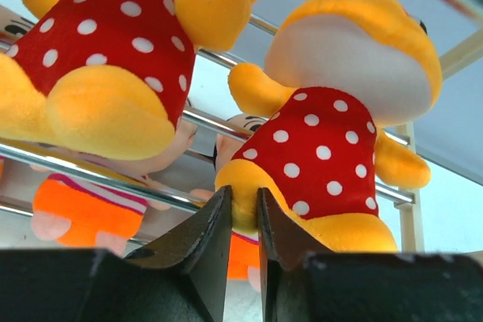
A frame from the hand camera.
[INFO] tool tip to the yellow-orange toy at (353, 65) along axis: 0.072 m.
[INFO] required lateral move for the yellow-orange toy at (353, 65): Right.
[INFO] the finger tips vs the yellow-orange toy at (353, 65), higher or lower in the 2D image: Lower.
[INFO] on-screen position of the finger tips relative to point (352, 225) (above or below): Above.
